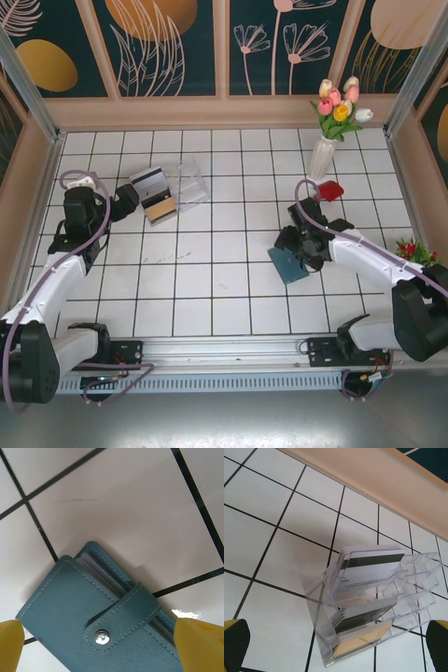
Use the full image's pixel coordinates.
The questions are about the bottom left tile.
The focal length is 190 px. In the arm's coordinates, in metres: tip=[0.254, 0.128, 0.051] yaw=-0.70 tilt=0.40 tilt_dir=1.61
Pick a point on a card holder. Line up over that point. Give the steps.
Card holder: at (84, 619)
Going straight down, the gripper lands at: (110, 605)
Gap right in the image ≈ -0.017 m
Gap up in the image ≈ -0.012 m
Image right, in the arm's axes = (cos(yaw), sin(yaw)) = (cos(-0.70), sin(-0.70)) = (0.765, -0.644)
Image up, in the arm's axes = (-sin(yaw), cos(yaw)) = (0.644, 0.765)
Move = gap right * image right + gap up * image up = -0.017 * (0.765, -0.644) + (-0.012) * (0.644, 0.765) = (-0.021, 0.002) m
Goal = tip + move = (0.254, 0.128) + (-0.021, 0.002) = (0.233, 0.130) m
Length of the move = sqrt((-0.021)^2 + 0.002^2) = 0.021 m
Already lined up (within 0.02 m)? 0.021 >= 0.02, so no
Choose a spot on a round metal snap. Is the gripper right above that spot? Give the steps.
Round metal snap: at (101, 636)
Going straight down, the gripper lands at: (110, 605)
Gap right in the image ≈ -0.005 m
Gap up in the image ≈ -0.022 m
Image right, in the arm's axes = (cos(yaw), sin(yaw)) = (cos(-0.70), sin(-0.70)) = (0.765, -0.644)
Image up, in the arm's axes = (-sin(yaw), cos(yaw)) = (0.644, 0.765)
Move = gap right * image right + gap up * image up = -0.005 * (0.765, -0.644) + (-0.022) * (0.644, 0.765) = (-0.018, -0.014) m
Goal = tip + move = (0.254, 0.128) + (-0.018, -0.014) = (0.236, 0.114) m
Length of the move = sqrt((-0.018)^2 + (-0.014)^2) = 0.023 m
Lined up (within 0.02 m)? 0.023 >= 0.02, so no
